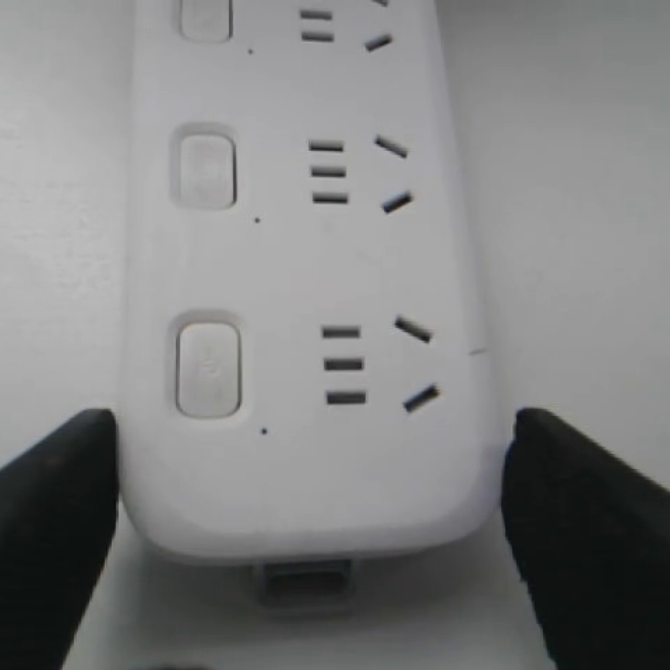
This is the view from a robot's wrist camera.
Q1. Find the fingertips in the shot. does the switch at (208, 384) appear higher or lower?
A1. Higher

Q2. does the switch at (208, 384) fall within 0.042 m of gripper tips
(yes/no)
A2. Yes

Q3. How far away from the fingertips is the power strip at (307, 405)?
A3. 1.5 cm

